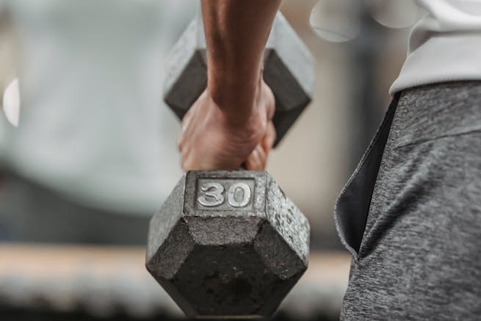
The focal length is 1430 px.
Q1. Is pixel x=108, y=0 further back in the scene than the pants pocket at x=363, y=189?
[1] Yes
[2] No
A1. [1] Yes

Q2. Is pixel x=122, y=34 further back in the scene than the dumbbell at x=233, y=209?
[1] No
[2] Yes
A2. [2] Yes

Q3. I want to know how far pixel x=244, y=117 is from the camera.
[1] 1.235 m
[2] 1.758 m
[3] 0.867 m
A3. [1] 1.235 m

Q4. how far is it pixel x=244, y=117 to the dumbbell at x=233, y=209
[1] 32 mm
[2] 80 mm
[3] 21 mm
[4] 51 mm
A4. [2] 80 mm

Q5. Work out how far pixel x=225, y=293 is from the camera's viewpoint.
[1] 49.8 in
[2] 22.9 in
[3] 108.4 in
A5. [1] 49.8 in

